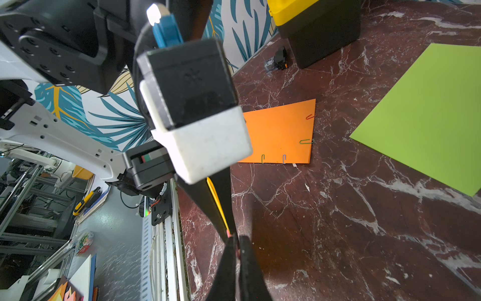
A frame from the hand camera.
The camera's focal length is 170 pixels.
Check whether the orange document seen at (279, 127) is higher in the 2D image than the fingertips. yes
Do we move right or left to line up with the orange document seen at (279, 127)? right
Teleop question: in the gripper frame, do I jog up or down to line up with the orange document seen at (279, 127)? down
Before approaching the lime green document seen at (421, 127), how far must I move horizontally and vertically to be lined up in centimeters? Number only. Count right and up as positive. [27.9, 0.1]
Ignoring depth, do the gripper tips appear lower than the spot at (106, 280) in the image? no
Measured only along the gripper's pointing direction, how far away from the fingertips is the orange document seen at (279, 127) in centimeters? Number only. 31.6
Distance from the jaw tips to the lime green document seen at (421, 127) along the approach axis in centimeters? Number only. 18.2
